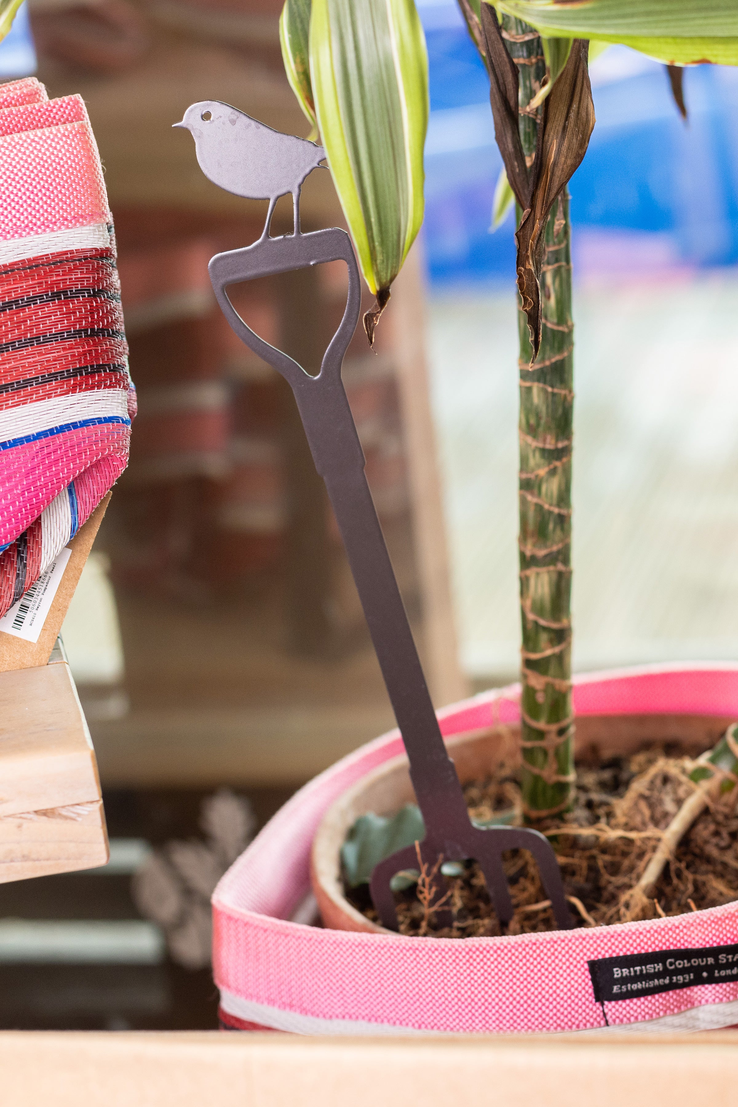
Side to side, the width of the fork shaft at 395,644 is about 0.012 metres.
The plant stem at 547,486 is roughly 0.018 metres across.
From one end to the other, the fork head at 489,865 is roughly 0.063 metres.
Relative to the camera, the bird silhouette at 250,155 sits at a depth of 0.443 metres.
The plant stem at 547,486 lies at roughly 0.536 metres from the camera.
